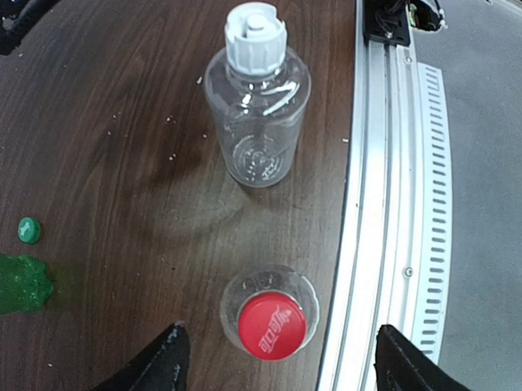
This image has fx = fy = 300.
If this photo were flipped horizontally, which side of the green cap located at (28, 227) would the bottle located at (256, 79) appear on, right or left?
=> left
From the camera's view, to catch the bottle located at (256, 79) before it topples sideways into the green cap located at (28, 227), put the support on its right or left side?
=> left
Suppose a depth sensor read the green cap located at (28, 227) as exactly as far away as the bottle located at (256, 79), and the reading for the bottle located at (256, 79) was accurate. Was the reading for the green cap located at (28, 227) too low or too high?
=> too low
Making a collage where they overlap and the real depth order is kept, which of the bottle located at (256, 79) or the green cap located at (28, 227) goes behind?
=> the green cap
